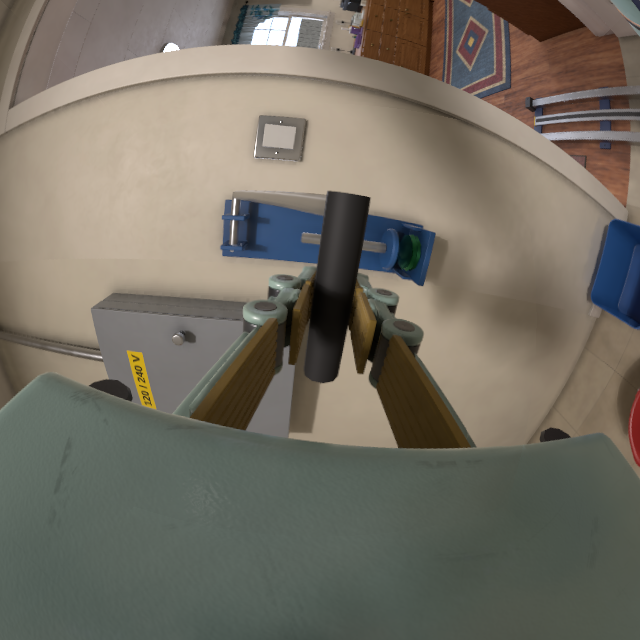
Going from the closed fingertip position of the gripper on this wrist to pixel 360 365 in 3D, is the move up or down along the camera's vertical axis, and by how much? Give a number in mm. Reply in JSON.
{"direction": "down", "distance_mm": 39}

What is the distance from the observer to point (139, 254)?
485 mm

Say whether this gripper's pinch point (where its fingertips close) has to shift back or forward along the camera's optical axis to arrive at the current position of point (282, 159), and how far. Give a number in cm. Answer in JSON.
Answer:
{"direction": "forward", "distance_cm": 23.8}

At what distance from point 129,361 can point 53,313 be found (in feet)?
1.133

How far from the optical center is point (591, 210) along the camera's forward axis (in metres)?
0.514

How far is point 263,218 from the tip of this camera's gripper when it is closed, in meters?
0.346

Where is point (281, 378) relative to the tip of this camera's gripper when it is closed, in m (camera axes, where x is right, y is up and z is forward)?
(-0.085, -0.131, 0.335)

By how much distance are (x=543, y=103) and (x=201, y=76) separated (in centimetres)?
156.4

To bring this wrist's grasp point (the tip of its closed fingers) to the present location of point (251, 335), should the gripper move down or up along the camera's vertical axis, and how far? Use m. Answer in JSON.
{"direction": "down", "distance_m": 0.021}

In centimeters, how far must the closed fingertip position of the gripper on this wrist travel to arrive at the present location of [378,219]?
36.2

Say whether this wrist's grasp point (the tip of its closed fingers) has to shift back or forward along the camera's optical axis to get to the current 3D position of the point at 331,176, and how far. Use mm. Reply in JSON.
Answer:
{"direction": "forward", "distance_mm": 266}

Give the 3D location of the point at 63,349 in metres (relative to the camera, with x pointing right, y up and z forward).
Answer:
(-0.699, -0.080, 0.518)

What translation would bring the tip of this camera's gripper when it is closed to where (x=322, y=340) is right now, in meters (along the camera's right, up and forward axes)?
(-0.007, -0.030, -0.009)

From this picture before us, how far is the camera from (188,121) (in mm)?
385

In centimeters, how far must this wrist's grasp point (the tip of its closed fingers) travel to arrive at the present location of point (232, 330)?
32.7

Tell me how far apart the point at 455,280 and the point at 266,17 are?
3761 mm

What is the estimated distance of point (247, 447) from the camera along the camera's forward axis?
29mm

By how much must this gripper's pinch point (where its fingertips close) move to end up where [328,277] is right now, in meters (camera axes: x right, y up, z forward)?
(-0.003, 0.011, -0.028)

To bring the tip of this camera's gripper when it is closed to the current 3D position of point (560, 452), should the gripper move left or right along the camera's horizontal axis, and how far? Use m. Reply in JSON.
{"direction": "right", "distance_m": 0.031}

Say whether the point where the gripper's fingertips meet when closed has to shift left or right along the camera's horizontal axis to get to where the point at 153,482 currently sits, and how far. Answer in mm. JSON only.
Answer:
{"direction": "left", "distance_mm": 26}
